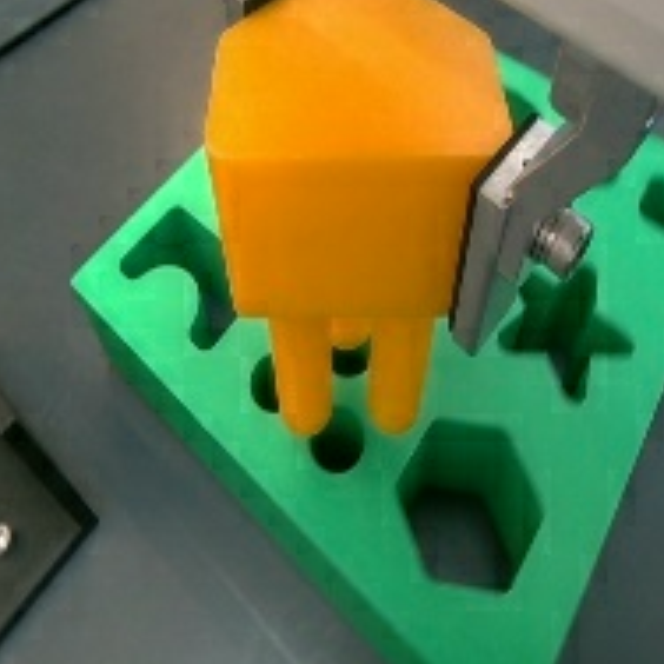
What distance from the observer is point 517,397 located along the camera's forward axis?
218 millimetres

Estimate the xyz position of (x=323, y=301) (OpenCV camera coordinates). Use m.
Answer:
(-0.002, -0.006, 0.138)

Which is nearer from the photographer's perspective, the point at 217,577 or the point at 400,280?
the point at 400,280

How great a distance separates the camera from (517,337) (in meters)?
0.272

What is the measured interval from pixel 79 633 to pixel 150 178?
20.8cm

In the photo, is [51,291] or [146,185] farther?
[146,185]

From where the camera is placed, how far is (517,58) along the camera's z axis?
1.284 ft

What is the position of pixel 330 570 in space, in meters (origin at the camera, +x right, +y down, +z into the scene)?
(-0.001, 0.065, 0.201)

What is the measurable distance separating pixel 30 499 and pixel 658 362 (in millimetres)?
280

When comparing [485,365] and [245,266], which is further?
[485,365]

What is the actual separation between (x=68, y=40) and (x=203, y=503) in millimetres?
319

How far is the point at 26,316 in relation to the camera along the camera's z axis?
0.311m

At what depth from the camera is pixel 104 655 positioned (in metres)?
0.230

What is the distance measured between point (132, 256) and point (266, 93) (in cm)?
16.6

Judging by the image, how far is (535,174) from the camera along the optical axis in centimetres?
9.8

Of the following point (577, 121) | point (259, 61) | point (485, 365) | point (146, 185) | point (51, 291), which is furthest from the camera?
point (146, 185)

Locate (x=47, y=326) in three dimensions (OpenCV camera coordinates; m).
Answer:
(-0.157, -0.002, 0.307)

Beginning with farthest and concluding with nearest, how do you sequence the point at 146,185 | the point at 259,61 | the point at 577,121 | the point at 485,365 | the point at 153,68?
the point at 153,68 → the point at 146,185 → the point at 485,365 → the point at 259,61 → the point at 577,121

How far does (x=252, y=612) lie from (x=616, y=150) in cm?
20.1

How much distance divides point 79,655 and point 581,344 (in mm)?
241

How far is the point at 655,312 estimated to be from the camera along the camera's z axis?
232 millimetres

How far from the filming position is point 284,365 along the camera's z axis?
169 millimetres

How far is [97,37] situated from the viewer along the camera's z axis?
42.7 centimetres
